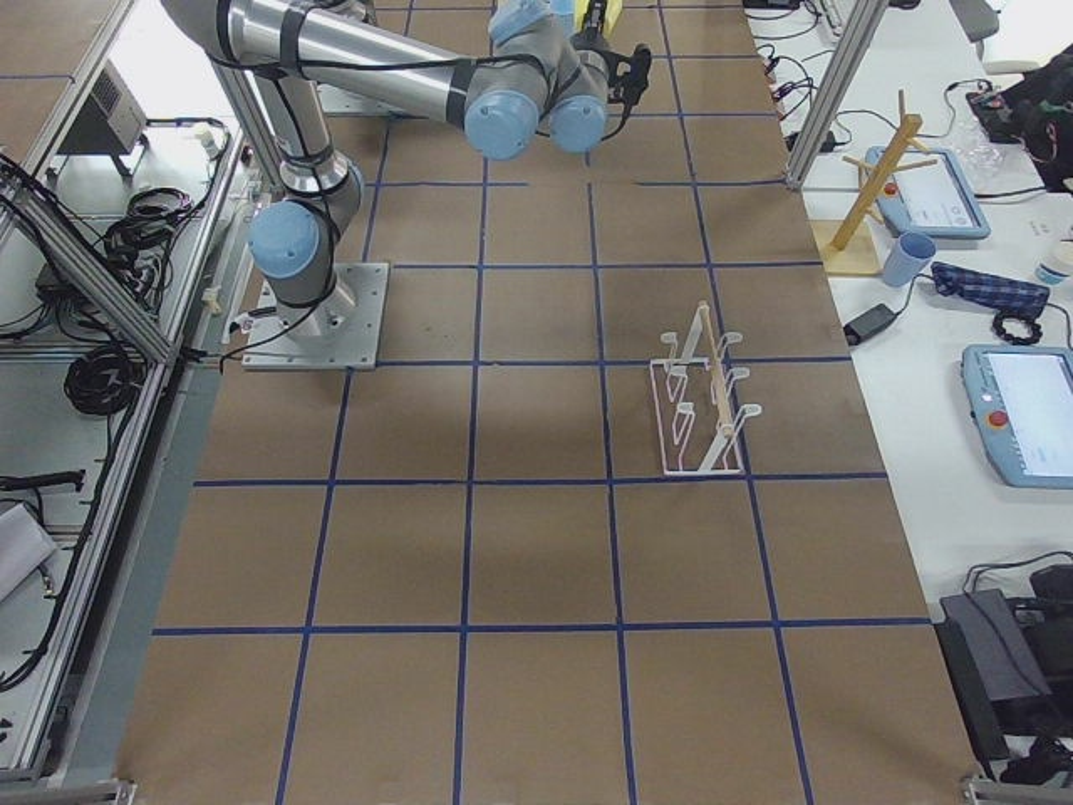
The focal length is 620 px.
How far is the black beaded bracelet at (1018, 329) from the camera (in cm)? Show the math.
True size ≈ 9.5 cm
Endpoints: (995, 329), (1041, 329)
Size in the image = 1041 - 995 = 46 px
Distance from the camera = focal length · true size / size in the image = 620 · 9.5 / 46 = 128.0 cm
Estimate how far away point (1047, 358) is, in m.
1.23
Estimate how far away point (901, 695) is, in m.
0.89
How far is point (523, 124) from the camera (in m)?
0.69
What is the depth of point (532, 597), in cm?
96.7
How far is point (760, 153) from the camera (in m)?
1.46
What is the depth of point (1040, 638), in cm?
91.5
